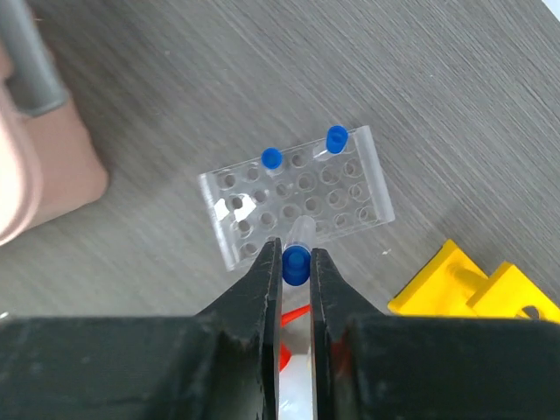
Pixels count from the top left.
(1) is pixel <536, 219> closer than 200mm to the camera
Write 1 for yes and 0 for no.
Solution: 0
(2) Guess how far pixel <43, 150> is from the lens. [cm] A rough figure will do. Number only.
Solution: 22
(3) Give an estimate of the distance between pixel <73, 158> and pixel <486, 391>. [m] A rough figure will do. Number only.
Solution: 0.27
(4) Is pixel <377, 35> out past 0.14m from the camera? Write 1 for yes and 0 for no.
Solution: 1
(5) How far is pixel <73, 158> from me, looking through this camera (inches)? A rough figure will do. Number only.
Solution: 10
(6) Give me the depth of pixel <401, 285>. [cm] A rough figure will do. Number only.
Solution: 32
